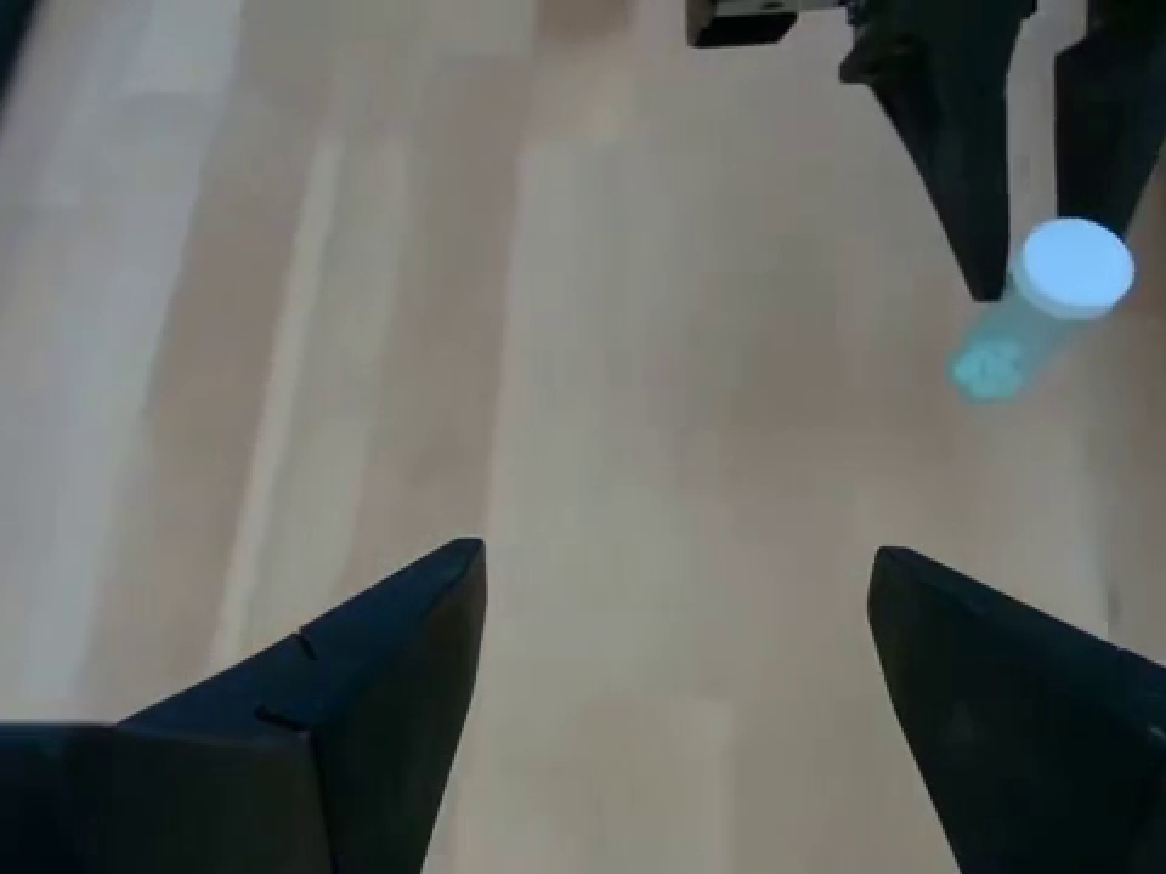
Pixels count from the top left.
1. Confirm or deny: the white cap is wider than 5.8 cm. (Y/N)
N
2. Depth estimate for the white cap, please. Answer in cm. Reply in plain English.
Its depth is about 19.5 cm.
